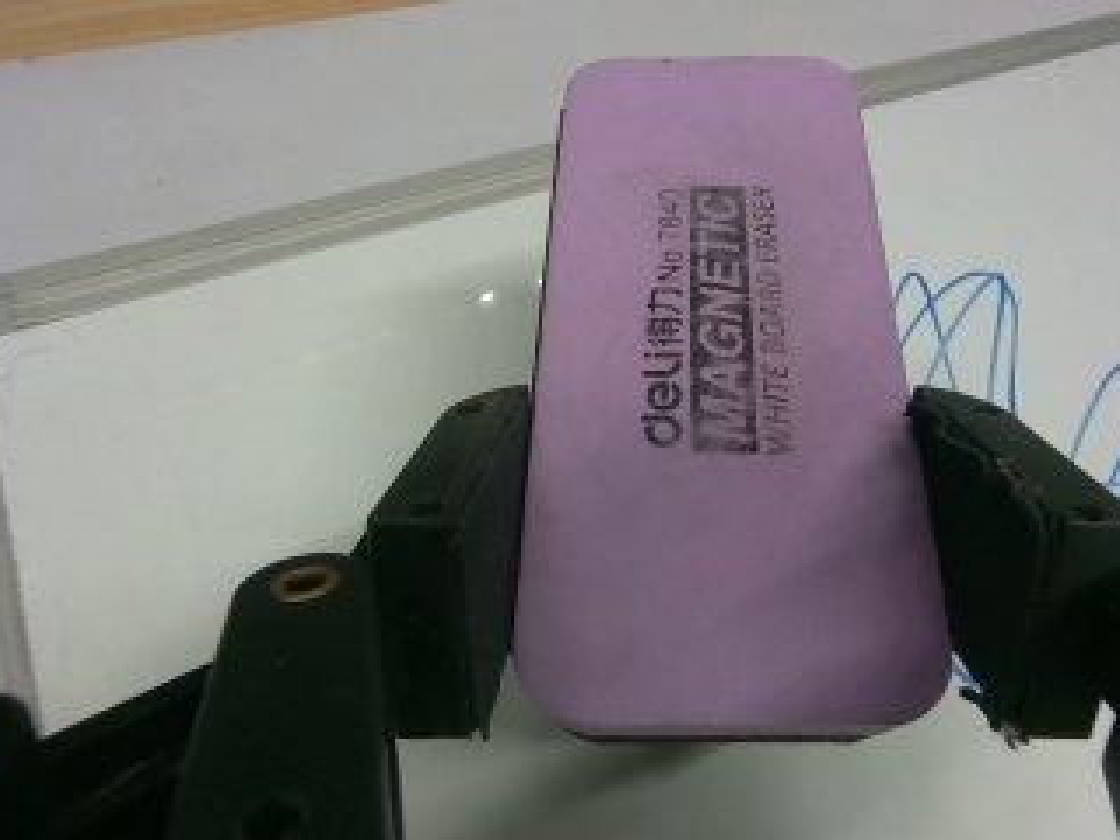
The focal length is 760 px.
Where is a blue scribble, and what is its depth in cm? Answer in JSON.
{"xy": [978, 292], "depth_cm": 20.9}
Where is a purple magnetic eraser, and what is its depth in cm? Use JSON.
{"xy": [733, 617], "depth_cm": 8.1}
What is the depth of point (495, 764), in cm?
12.5
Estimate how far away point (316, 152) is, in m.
0.224
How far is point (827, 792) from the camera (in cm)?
12.9
